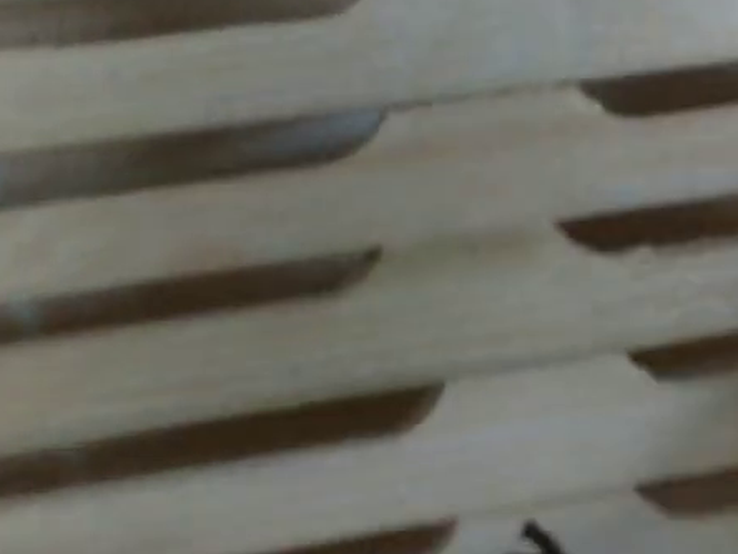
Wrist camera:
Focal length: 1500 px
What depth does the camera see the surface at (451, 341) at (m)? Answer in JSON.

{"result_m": 0.140}

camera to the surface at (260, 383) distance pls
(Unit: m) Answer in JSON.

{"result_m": 0.137}

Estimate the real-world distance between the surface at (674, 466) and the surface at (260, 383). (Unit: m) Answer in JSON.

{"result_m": 0.042}

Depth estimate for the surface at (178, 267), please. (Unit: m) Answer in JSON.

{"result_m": 0.134}

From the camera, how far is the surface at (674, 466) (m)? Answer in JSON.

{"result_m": 0.146}

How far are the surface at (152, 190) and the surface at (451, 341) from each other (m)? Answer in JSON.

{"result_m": 0.031}

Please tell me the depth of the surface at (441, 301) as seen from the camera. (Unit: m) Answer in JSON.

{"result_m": 0.140}

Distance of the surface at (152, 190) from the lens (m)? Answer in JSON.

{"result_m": 0.133}

